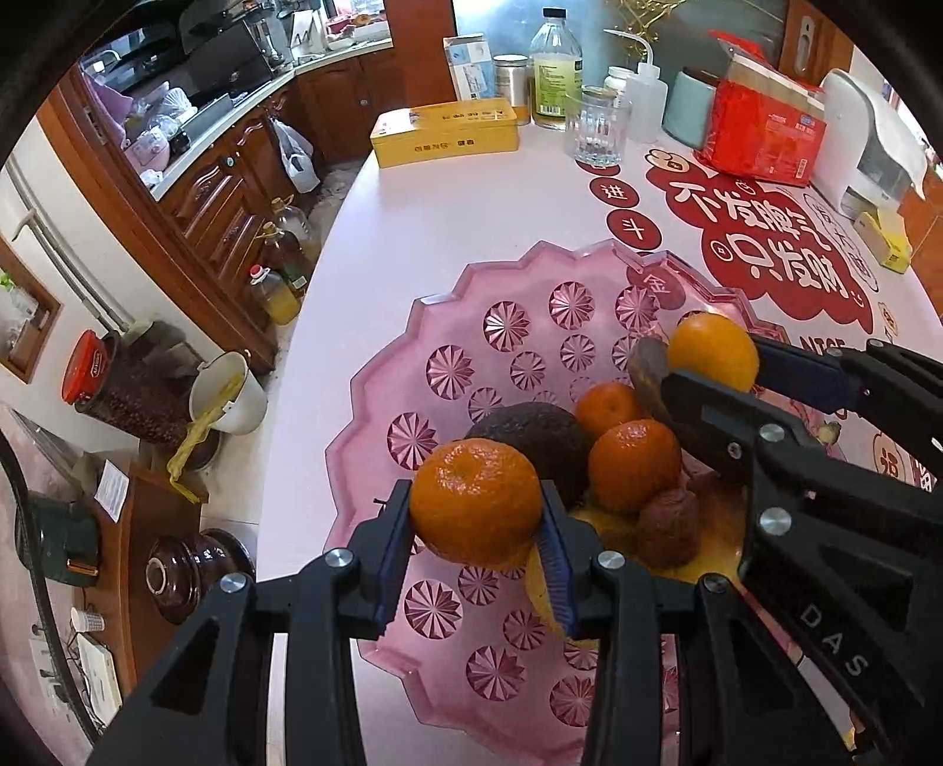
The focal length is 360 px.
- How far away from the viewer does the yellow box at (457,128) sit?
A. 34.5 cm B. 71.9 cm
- A
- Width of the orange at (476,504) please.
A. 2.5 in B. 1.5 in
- B
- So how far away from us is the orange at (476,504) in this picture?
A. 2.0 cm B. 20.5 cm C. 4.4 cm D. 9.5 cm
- D
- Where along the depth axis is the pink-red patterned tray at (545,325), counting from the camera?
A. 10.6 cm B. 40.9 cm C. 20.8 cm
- C
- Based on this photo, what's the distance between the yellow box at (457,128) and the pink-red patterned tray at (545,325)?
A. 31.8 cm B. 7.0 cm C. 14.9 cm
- A
